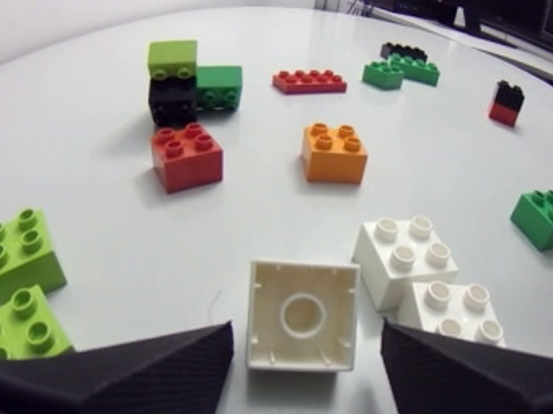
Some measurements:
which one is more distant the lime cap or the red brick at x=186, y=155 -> The lime cap
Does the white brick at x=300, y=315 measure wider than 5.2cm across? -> No
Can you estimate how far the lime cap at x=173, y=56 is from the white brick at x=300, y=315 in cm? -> 18.2cm
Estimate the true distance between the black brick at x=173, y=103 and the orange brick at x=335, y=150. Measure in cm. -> 10.8cm
